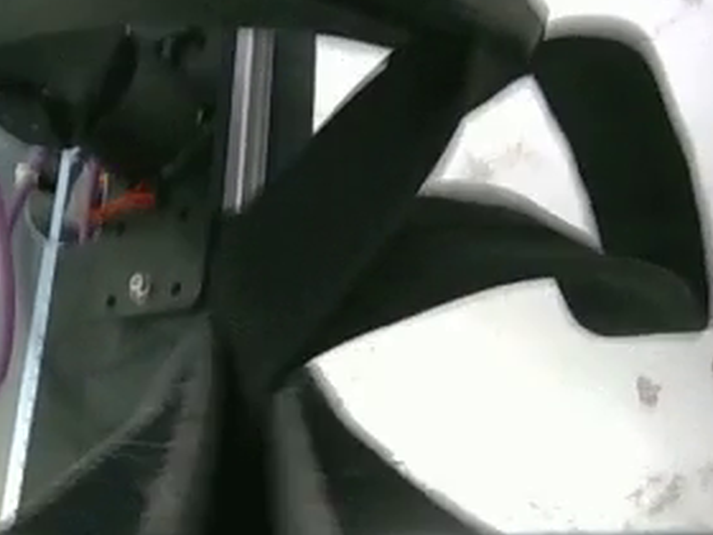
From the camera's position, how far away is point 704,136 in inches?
14.94

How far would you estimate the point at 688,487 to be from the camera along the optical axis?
337 mm

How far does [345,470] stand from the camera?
97mm

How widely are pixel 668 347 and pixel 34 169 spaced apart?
36.3 cm

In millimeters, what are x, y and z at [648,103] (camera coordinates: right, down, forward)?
(62, -36, 220)

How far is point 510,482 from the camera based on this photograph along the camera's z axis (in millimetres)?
365

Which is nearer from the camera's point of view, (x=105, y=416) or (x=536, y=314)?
(x=536, y=314)

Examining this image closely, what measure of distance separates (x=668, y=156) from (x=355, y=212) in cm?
9.2

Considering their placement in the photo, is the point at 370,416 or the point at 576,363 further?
the point at 370,416

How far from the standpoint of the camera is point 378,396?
1.325 feet

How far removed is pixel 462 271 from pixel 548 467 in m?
0.19

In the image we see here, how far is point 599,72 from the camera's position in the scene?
22.1 cm

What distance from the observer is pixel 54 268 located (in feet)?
1.70

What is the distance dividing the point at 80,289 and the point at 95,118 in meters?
0.10

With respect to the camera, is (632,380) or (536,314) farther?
(536,314)

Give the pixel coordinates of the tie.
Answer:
(607,194)

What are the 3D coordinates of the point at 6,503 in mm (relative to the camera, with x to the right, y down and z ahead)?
(-172, 116, 478)

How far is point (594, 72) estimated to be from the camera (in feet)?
0.73
